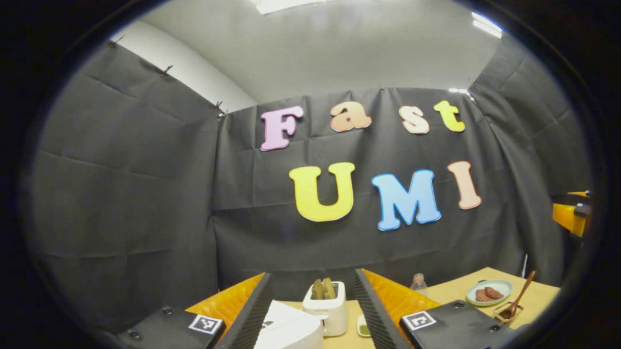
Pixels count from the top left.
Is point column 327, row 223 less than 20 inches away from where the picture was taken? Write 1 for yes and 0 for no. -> 0
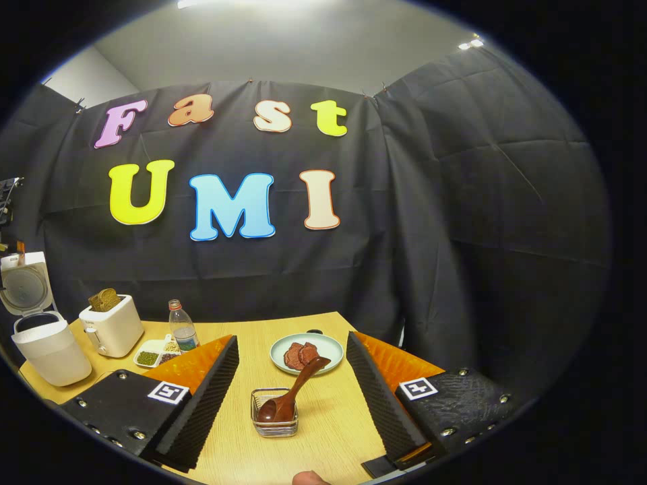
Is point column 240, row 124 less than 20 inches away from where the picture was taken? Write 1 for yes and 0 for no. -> 0
